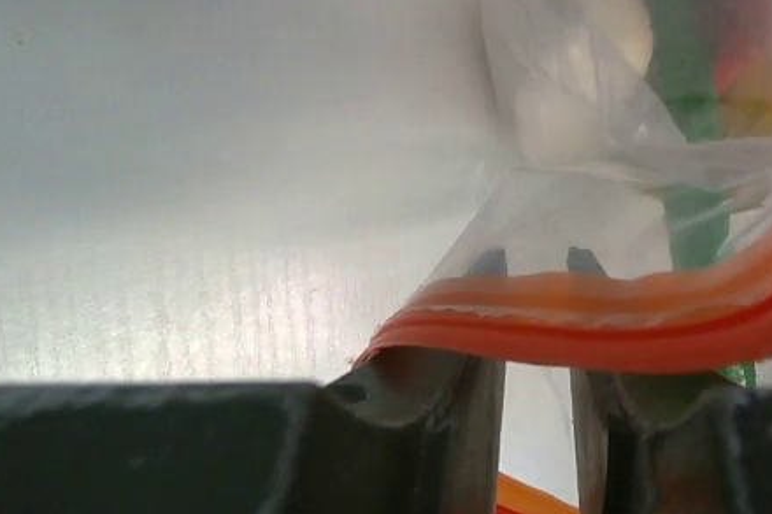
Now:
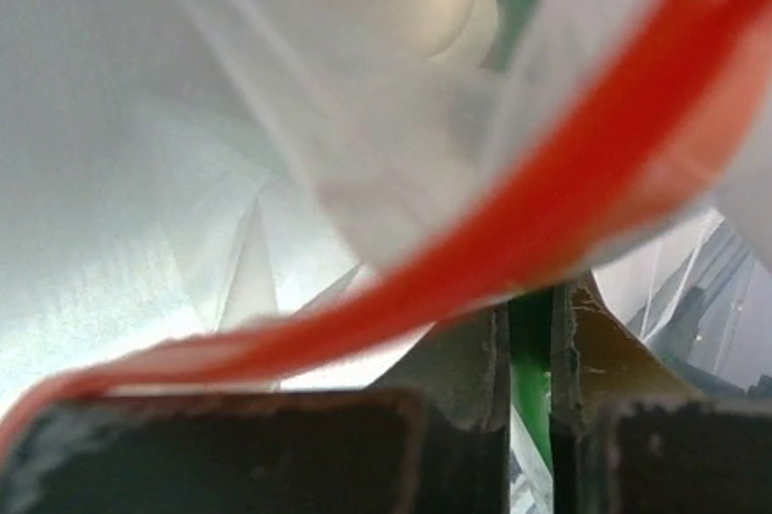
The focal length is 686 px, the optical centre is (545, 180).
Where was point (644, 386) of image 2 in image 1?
on the gripper
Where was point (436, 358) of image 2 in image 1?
on the gripper
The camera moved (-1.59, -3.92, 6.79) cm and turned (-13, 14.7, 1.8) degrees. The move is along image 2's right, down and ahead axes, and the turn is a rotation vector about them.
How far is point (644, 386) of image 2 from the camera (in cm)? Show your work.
Match in image 1: it moves with the camera, so can't triangulate
Estimated depth ≈ 7.7 cm
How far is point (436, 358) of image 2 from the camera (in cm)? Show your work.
Match in image 1: it moves with the camera, so can't triangulate
Estimated depth ≈ 8.6 cm
